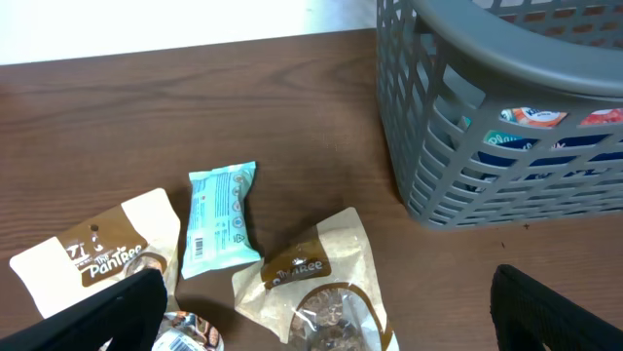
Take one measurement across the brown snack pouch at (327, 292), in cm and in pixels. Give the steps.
True size ≈ 13.1 cm
Endpoints: (246, 316), (376, 278)
Apparent size = √((376 − 246)² + (316 − 278)²) = 135 px
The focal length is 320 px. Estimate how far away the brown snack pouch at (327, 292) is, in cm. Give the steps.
Depth = focal length × true size / apparent size = 320 × 13.1 / 135 = 31.1 cm
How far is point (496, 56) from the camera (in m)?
0.107
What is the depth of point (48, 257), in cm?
31.5
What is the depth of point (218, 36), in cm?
53.7
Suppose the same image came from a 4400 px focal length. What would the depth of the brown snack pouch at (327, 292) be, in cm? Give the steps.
Depth = focal length × true size / apparent size = 4400 × 13.1 / 135 = 427.0 cm
